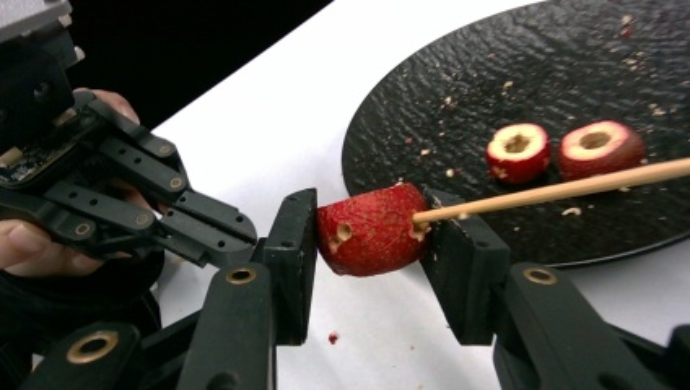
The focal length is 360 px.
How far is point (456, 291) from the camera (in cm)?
8.0
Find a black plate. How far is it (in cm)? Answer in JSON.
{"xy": [562, 64], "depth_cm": 21.4}
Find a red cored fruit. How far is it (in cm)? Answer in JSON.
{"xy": [371, 241], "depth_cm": 8.6}
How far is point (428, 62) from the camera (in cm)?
26.5
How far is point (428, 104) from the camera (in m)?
0.244
